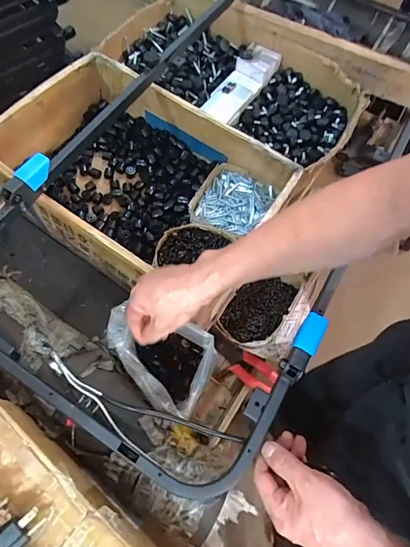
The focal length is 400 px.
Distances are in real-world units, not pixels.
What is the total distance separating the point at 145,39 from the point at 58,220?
0.632 m

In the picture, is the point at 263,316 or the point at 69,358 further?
the point at 263,316

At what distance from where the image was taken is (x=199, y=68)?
101.5 centimetres

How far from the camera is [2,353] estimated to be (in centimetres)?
51.0

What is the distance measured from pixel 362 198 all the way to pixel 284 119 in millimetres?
591

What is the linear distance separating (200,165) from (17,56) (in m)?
1.086

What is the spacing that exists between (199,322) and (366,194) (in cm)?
42.9

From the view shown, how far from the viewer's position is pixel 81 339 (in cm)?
59.3

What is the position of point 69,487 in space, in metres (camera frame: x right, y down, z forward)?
(-0.142, 0.223, 0.431)

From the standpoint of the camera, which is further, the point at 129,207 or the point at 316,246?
the point at 129,207

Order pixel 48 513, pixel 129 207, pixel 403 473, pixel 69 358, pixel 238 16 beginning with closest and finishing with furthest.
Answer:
pixel 48 513, pixel 403 473, pixel 69 358, pixel 129 207, pixel 238 16

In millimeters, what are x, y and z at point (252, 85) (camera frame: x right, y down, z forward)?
(121, -479, 979)

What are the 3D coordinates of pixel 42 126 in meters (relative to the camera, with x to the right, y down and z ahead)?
(-0.340, -0.308, 0.801)

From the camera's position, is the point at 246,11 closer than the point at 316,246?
No

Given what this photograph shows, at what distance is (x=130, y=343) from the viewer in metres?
0.595

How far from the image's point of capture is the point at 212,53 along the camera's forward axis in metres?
1.024

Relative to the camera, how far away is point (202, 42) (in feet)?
3.363

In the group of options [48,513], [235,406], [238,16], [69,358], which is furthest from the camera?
[238,16]

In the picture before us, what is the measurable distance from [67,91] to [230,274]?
60.0cm

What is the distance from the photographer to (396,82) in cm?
94.8

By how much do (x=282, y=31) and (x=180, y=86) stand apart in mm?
287

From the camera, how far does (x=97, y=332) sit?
78.5cm

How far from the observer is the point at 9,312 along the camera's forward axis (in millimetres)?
555
